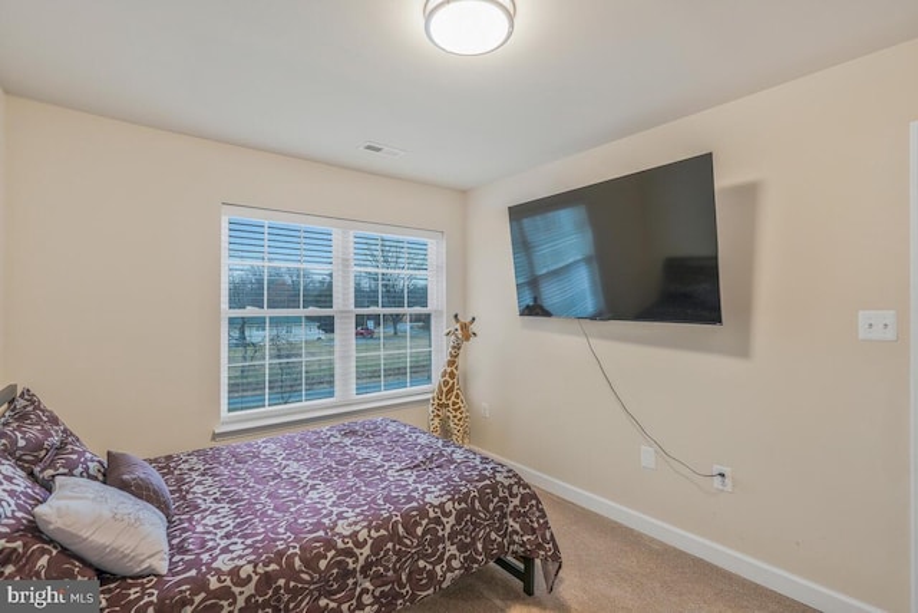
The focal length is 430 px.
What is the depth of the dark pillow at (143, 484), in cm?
164.7
